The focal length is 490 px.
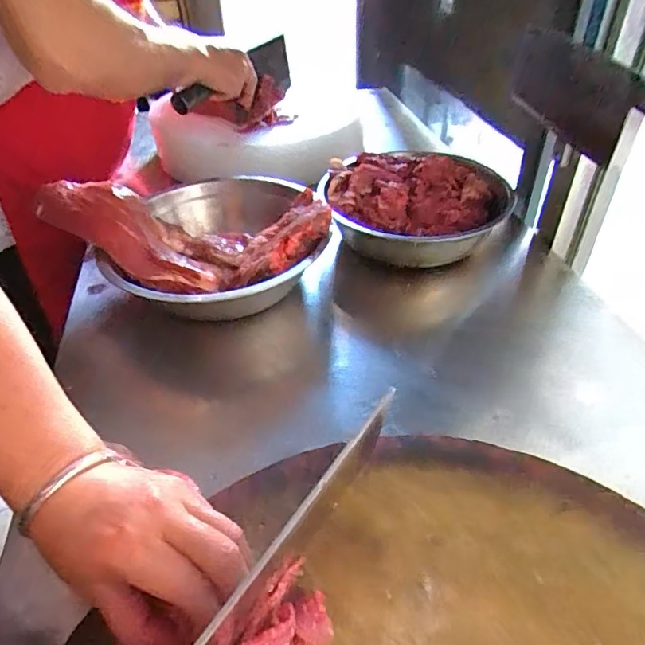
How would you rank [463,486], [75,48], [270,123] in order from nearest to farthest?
[463,486]
[75,48]
[270,123]

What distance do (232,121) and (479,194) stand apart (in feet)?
1.377

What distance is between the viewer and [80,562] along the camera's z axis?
239 millimetres

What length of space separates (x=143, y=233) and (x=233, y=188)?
16.5cm

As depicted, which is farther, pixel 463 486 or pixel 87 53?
pixel 87 53

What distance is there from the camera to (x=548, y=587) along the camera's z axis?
0.296 m

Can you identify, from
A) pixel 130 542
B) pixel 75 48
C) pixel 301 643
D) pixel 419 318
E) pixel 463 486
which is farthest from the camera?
pixel 419 318

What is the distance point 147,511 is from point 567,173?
0.591 meters

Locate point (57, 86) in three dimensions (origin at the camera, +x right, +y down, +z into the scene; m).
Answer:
(-0.272, -0.243, 0.504)

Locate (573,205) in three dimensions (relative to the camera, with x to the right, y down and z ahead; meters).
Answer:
(0.312, -0.145, 0.610)

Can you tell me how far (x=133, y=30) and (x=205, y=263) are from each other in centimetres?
26.3

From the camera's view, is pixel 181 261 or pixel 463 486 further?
pixel 181 261

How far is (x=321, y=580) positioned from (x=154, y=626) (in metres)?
0.101

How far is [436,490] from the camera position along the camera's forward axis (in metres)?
0.341

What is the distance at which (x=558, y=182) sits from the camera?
614 mm

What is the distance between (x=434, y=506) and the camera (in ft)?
1.093

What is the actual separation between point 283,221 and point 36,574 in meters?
0.405

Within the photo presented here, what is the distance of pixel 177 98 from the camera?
0.688m

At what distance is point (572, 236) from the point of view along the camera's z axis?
24.91 inches

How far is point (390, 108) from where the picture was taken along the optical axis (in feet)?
3.680

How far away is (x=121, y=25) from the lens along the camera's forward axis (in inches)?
20.72

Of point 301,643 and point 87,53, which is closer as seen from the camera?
point 301,643

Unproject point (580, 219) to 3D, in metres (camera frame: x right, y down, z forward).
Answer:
(0.322, -0.129, 0.613)
